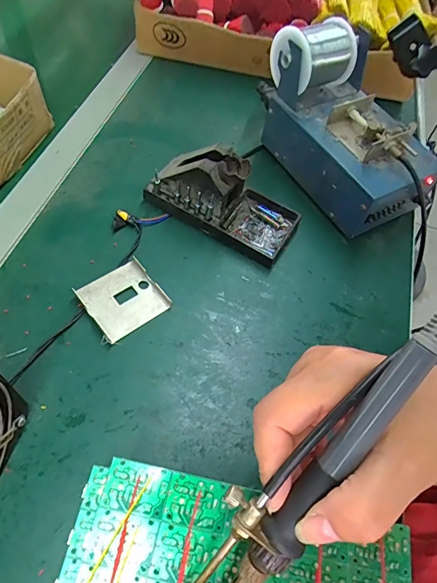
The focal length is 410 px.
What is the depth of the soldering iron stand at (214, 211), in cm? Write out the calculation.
Endpoints: (163, 167), (292, 236)
True size ≈ 15.5 cm
Size in the image = √((292 - 163)² + (236 - 167)²) = 146 px
Depth = focal length × true size / size in the image = 410 × 15.5 / 146 = 43.5 cm
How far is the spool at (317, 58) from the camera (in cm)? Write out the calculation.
Endpoints: (269, 55), (357, 55)
True size ≈ 9.9 cm
Size in the image = 357 - 269 = 88 px
Depth = focal length × true size / size in the image = 410 × 9.9 / 88 = 46.1 cm
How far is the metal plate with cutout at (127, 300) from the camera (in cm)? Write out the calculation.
Endpoints: (91, 318), (153, 280)
True size ≈ 6.9 cm
Size in the image = √((153 - 91)² + (318 - 280)²) = 73 px
Depth = focal length × true size / size in the image = 410 × 6.9 / 73 = 38.8 cm
